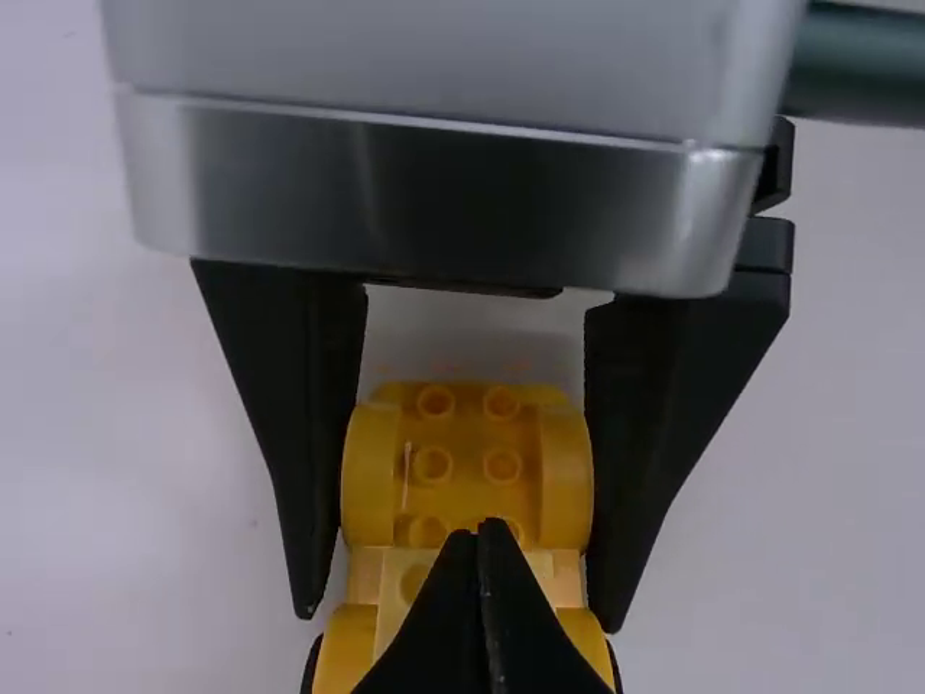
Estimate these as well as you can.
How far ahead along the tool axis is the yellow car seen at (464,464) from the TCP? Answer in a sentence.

That'd be 2.9 centimetres.

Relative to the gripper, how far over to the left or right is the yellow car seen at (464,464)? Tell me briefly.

Approximately 0.3 centimetres to the left.

